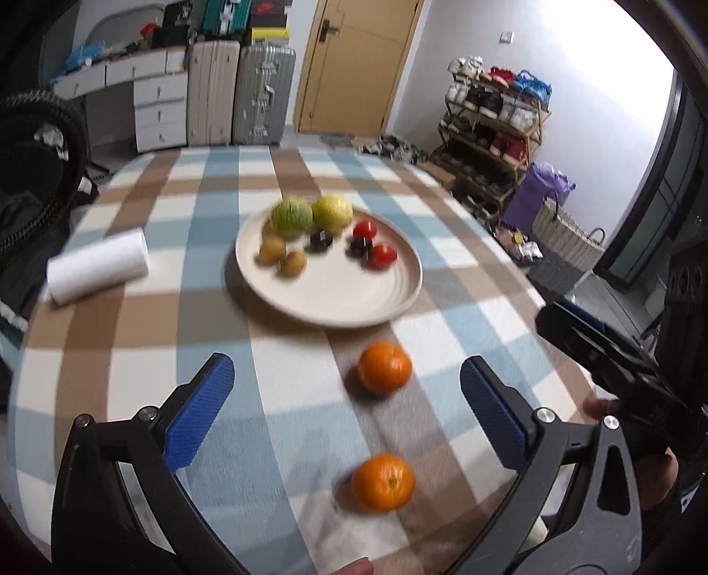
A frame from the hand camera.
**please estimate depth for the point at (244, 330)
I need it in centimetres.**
22.0 cm

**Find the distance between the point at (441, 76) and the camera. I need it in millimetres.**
1846 mm

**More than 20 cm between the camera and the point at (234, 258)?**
yes

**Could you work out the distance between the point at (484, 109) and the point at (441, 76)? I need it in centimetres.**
96.9 cm

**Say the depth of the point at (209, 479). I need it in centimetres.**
12.6 cm

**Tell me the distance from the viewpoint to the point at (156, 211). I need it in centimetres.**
30.4 cm

